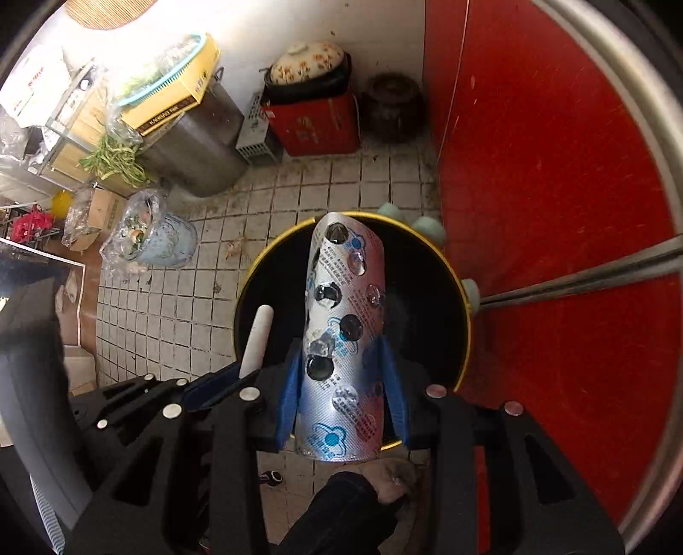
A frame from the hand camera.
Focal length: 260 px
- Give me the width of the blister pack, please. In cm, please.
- 3.3 cm
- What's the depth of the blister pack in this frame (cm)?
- 11.1 cm
